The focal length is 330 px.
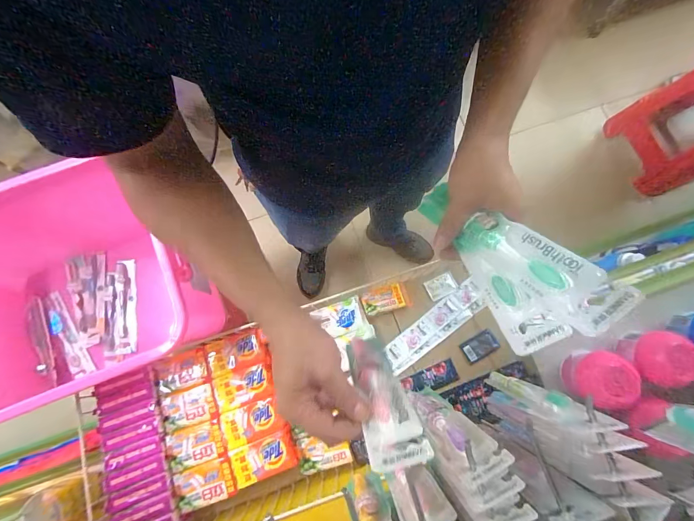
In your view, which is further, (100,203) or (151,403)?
(100,203)

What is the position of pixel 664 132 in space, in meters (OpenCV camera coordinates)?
(1.311, -0.525, 1.382)

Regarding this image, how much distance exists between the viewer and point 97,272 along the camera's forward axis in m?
0.84

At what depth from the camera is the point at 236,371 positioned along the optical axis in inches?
25.65

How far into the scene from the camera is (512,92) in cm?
32.6

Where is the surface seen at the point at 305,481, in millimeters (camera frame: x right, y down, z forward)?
(-80, 438, 650)

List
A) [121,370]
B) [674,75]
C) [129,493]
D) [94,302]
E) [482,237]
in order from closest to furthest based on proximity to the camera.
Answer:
1. [482,237]
2. [129,493]
3. [121,370]
4. [94,302]
5. [674,75]

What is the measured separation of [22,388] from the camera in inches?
27.73

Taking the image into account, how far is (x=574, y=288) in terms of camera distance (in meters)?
0.26

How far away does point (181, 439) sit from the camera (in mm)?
614

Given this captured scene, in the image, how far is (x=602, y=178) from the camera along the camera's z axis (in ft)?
6.10

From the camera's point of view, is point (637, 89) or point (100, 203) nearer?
point (100, 203)

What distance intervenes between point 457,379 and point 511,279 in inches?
18.01

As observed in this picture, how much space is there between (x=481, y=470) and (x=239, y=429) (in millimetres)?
482

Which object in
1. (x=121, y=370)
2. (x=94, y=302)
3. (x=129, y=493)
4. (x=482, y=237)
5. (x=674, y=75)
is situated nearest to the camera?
(x=482, y=237)

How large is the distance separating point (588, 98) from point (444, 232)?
5.637ft

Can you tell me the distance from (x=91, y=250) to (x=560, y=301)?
40.42 inches

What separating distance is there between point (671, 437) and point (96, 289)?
1029mm

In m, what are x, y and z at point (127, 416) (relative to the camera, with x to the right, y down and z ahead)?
(-0.399, 0.285, 0.603)

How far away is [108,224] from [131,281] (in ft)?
0.61

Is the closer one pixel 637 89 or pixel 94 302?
pixel 94 302

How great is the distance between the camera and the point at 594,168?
1.88 meters

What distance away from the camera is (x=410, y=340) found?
711mm
